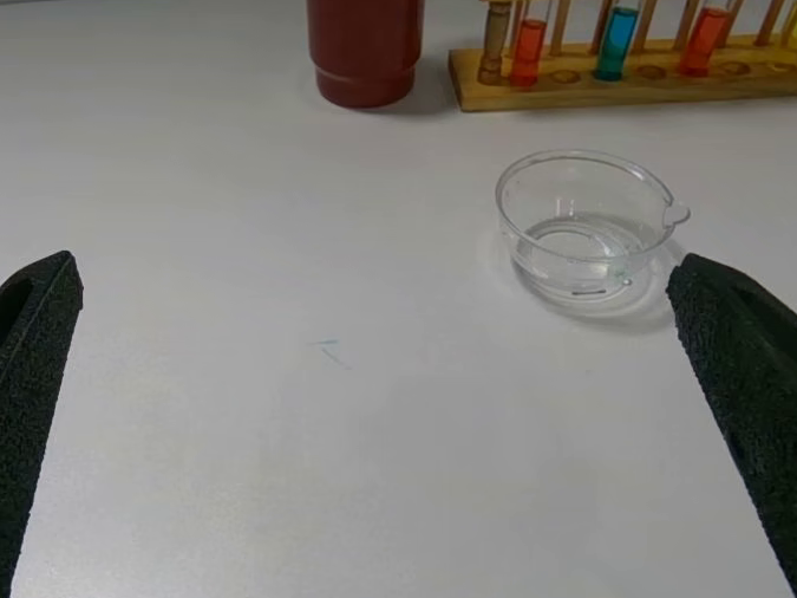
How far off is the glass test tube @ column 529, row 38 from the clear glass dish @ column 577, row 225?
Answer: 15 cm.
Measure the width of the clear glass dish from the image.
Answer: 9 cm.
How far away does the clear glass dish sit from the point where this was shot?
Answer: 42 cm.
